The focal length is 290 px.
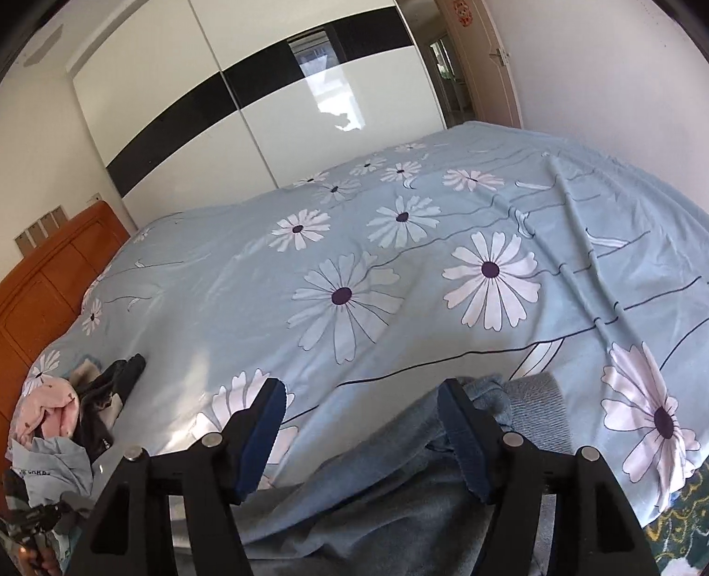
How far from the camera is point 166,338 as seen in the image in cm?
58.2

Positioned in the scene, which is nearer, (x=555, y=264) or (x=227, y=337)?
(x=555, y=264)

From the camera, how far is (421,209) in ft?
1.851

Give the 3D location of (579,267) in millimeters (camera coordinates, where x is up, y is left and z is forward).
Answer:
(32, -277, 273)

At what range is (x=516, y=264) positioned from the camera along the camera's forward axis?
1.108ft

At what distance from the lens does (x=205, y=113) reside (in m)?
1.258

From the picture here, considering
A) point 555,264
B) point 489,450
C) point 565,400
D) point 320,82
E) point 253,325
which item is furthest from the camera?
point 320,82

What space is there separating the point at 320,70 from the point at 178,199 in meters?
1.149

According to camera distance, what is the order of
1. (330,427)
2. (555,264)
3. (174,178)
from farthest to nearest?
(174,178), (555,264), (330,427)

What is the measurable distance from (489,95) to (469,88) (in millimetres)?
349

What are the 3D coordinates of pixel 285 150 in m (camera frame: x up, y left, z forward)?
(0.782, 0.390, 1.449)

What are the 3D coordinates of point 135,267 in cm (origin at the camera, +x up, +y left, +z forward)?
(10.4, 91.7, 93.8)

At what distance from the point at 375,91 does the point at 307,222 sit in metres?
1.064

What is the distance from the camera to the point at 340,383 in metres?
0.296

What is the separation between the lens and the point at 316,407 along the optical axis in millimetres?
285

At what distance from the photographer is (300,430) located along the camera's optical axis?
26.6cm

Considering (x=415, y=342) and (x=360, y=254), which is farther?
(x=360, y=254)

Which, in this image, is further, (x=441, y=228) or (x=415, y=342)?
(x=441, y=228)

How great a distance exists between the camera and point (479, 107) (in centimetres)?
244.8

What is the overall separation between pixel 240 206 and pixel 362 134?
0.763 m

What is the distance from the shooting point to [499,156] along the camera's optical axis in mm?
651

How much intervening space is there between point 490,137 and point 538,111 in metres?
1.661

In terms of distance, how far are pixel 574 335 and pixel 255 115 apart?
1.676 meters
